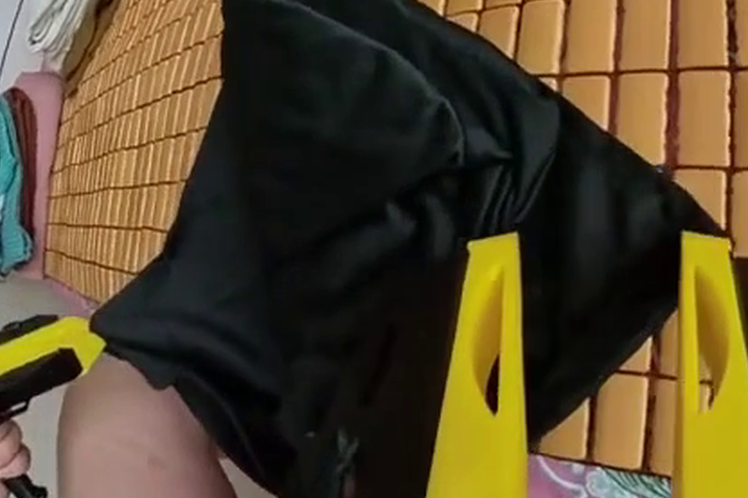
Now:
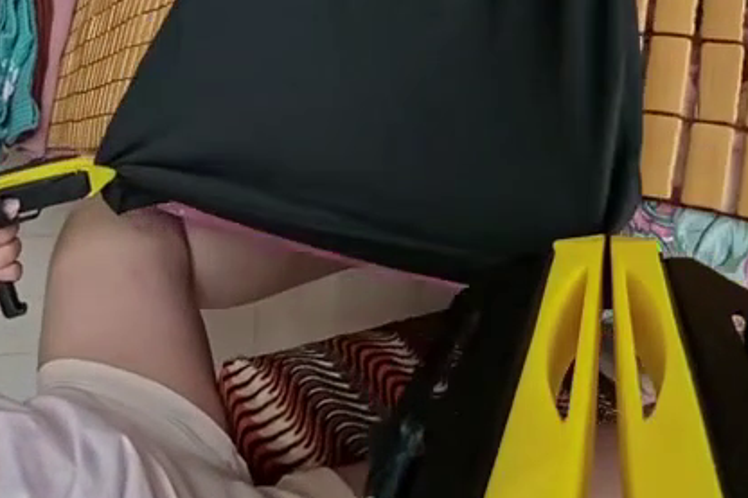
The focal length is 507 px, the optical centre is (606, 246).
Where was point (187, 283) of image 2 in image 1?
[215, 462]
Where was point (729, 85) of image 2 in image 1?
out of view
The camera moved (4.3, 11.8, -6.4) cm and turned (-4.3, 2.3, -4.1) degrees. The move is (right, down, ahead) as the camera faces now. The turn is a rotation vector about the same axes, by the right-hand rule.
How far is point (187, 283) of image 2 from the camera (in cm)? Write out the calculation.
In image 1: (215, 462)
Lens distortion: too large to triangulate
Depth by eye ≈ 48.6 cm
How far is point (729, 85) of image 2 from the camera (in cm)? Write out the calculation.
In image 1: out of view, so can't triangulate
Depth by eye ≈ 25.0 cm
